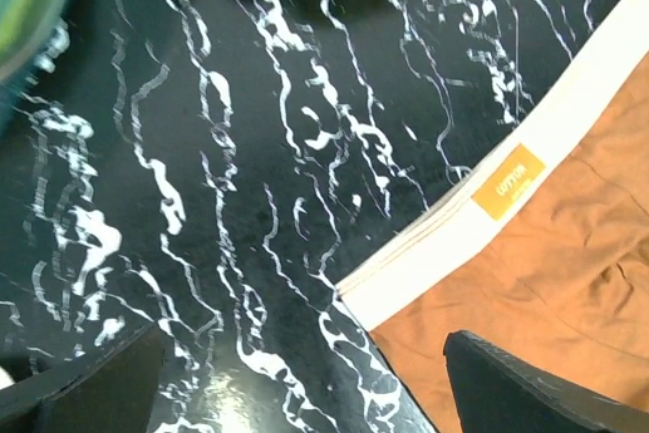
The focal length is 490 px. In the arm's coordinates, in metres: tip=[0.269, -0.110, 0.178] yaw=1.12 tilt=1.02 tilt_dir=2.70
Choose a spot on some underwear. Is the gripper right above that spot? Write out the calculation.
Underwear: at (568, 254)
Where the gripper would land: (311, 347)
Offset right in the picture ≈ 0.163 m
Offset up in the picture ≈ 0.060 m
Picture right, in the arm's axes = (cos(yaw), sin(yaw)) = (cos(1.12), sin(1.12)) = (0.436, 0.900)
Picture up, in the arm's axes = (-sin(yaw), cos(yaw)) = (-0.900, 0.436)
Move = offset right · picture right + offset up · picture up = 0.163 · (0.436, 0.900) + 0.060 · (-0.900, 0.436) = (0.017, 0.173) m
New position = tip + move = (0.269, -0.110) + (0.017, 0.173) = (0.286, 0.063) m
Distance to move = √(0.017² + 0.173²) = 0.174 m
Lined up (within 0.02 m)? 0.174 ≥ 0.02, so no
